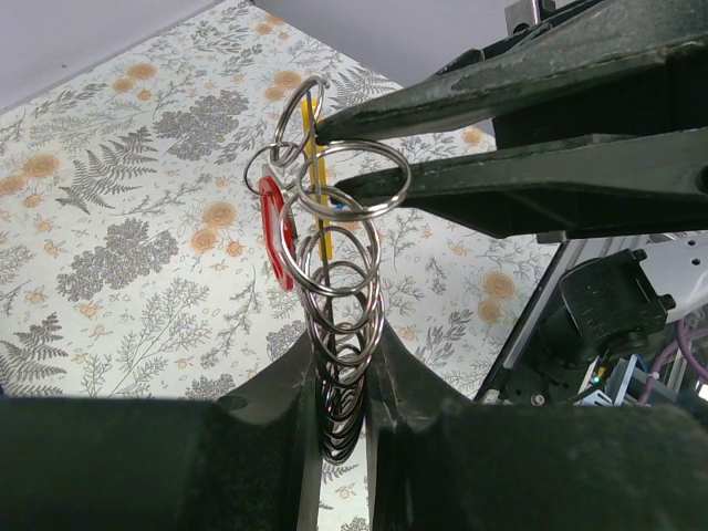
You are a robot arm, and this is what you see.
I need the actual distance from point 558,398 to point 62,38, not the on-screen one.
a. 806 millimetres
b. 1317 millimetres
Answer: a
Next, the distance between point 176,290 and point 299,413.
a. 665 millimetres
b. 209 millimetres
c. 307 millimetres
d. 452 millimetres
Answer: d
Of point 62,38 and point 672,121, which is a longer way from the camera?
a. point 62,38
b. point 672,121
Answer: a
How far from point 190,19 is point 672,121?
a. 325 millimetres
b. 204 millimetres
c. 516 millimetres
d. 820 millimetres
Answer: d
